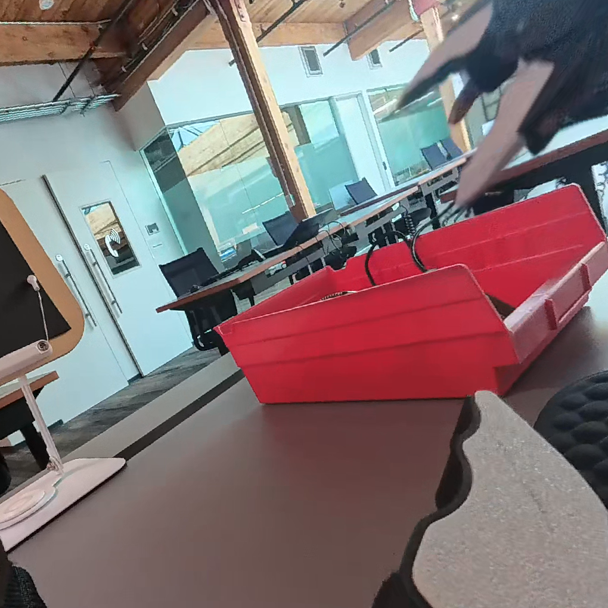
What's the camera depth reading for the dark table near (257, 515)?
Answer:
30.6cm
What's the camera depth reading for the surface at (360, 583)?
Answer:
21.8cm
What's the camera depth reading for the surface at (238, 396)?
Answer:
60.5cm
What's the camera depth reading for the surface at (257, 70)?
Answer:
497.5cm
